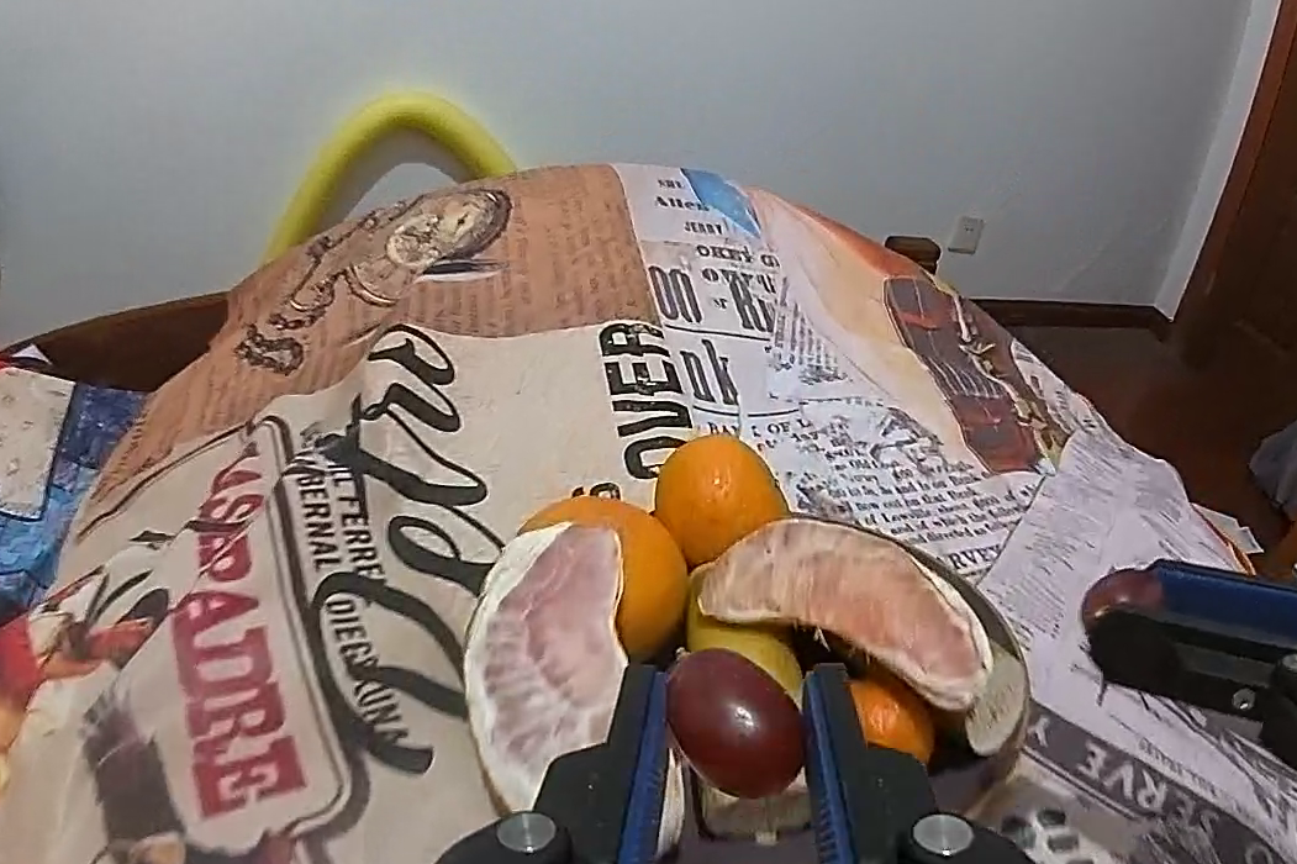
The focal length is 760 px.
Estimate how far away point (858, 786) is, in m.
0.09
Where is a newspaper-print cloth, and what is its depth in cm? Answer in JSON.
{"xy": [235, 695], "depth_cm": 21.7}
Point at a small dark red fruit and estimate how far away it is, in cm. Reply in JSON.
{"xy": [736, 723], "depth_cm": 11.5}
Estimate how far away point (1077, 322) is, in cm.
203.7
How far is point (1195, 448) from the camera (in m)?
1.64
